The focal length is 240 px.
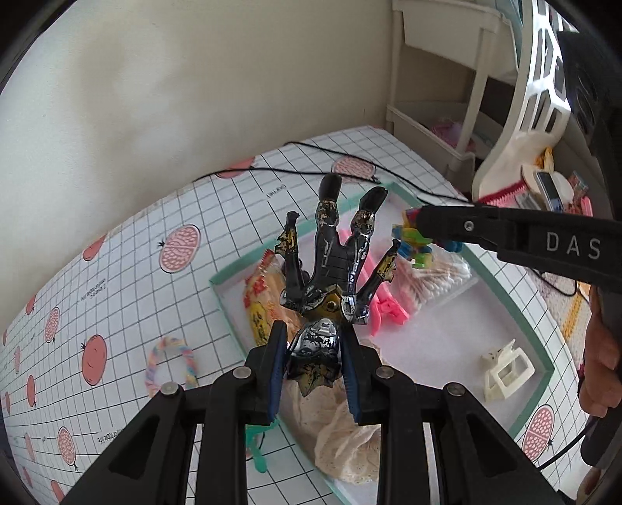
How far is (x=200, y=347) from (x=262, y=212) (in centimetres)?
17.2

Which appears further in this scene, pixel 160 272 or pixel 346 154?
pixel 346 154

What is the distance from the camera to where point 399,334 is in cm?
19.7

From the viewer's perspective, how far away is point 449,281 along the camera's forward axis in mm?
193

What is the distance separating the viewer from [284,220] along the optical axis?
0.899ft

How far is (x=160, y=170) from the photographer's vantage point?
0.347 metres

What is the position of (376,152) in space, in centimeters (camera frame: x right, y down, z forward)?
(10.3, -18.0, 33.4)

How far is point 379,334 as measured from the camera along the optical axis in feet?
0.652

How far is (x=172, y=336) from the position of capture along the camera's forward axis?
0.211 meters

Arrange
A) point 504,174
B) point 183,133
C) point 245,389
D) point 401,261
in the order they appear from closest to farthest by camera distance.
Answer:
point 245,389 → point 401,261 → point 504,174 → point 183,133

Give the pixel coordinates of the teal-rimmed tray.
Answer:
[505,289]

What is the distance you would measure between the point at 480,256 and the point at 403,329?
0.465 feet

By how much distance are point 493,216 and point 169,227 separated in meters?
0.346

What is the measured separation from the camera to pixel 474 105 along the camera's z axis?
229mm

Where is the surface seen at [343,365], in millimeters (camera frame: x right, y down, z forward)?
(14, 42, 95)

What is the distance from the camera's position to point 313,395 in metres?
0.151

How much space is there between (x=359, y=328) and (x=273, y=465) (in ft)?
0.473

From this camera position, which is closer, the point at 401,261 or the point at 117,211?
the point at 401,261
